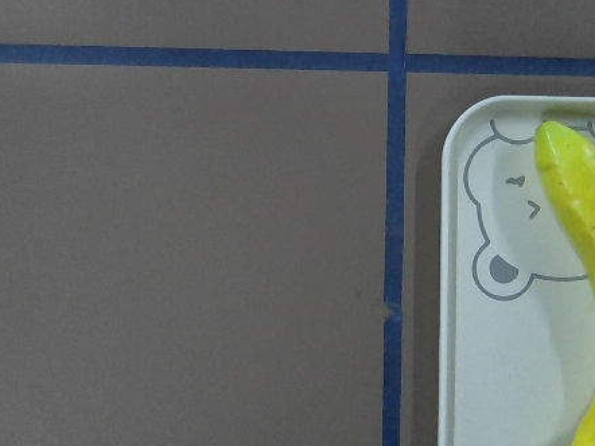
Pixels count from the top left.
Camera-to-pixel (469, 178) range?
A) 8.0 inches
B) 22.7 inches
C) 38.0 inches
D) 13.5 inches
D) 13.5 inches
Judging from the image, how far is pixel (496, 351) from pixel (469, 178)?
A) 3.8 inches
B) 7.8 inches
A) 3.8 inches
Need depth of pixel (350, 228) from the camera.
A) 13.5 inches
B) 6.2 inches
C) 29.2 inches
A) 13.5 inches
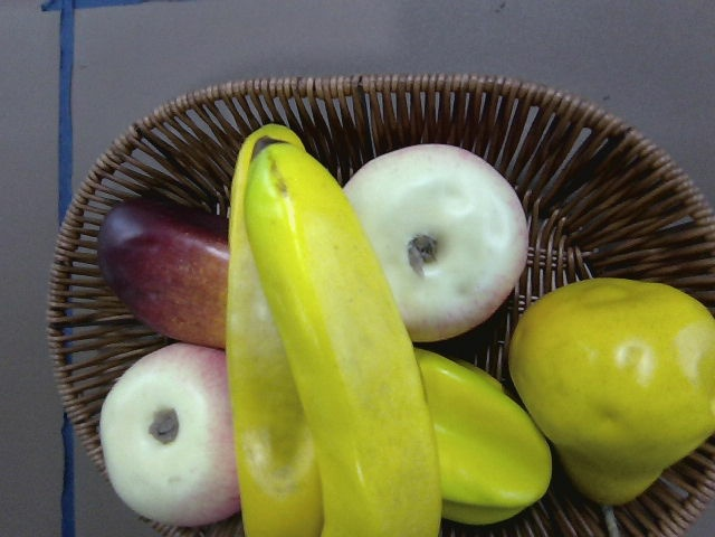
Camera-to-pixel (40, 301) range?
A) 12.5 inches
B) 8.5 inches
A) 12.5 inches
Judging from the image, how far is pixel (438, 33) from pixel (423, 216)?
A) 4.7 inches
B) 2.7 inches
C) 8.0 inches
A) 4.7 inches
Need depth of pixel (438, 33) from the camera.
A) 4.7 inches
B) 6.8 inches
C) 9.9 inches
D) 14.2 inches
C) 9.9 inches
